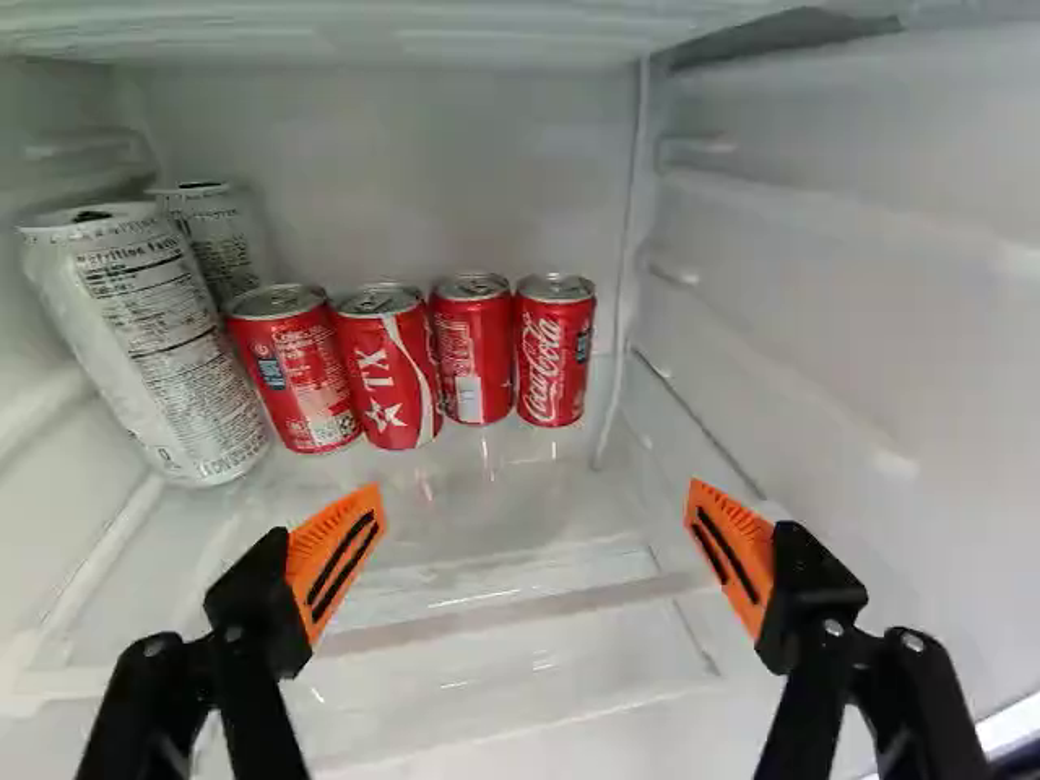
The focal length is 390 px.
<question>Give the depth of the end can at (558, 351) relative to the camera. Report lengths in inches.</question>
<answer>Roughly 10.3 inches.</answer>
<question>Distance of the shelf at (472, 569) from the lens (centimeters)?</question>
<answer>Roughly 39.1 centimeters.</answer>
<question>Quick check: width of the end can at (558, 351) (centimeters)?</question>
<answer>Roughly 5.2 centimeters.</answer>
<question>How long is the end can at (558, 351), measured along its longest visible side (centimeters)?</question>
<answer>Roughly 11.3 centimeters.</answer>
